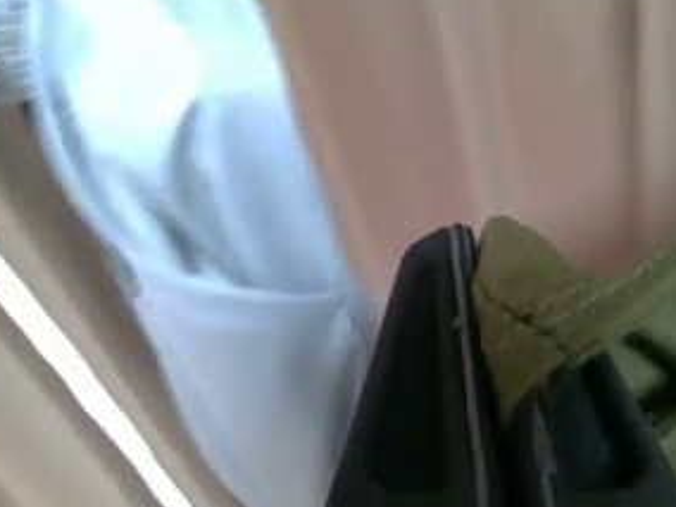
- I'd like the distance from the camera to the spot at pixel (160, 479).
a. 43.6 cm
b. 80.1 cm
- b. 80.1 cm
- What is the depth value of the spot at pixel (103, 351)?
a. 141.2 cm
b. 70.9 cm
- b. 70.9 cm
- the depth at the spot at pixel (586, 32)?
a. 52.2 cm
b. 75.0 cm
c. 107.7 cm
d. 36.3 cm
- b. 75.0 cm
- I want to know how far the spot at pixel (334, 110) is from the camera.
a. 69.5 cm
b. 115.2 cm
- a. 69.5 cm
- Distance of the spot at pixel (353, 58) from the lens?
a. 124.1 cm
b. 67.8 cm
- b. 67.8 cm
- What depth would a depth sensor at the camera report for the spot at pixel (629, 113)?
a. 44.1 cm
b. 151.3 cm
c. 81.6 cm
d. 280.4 cm
- c. 81.6 cm
- What depth would a depth sensor at the camera report for the spot at pixel (410, 60)?
a. 47.7 cm
b. 69.6 cm
- b. 69.6 cm
- How far do you reckon the spot at pixel (586, 32) is from the spot at pixel (410, 60)?
a. 38.7 cm
b. 19.2 cm
c. 78.2 cm
d. 158.0 cm
- b. 19.2 cm
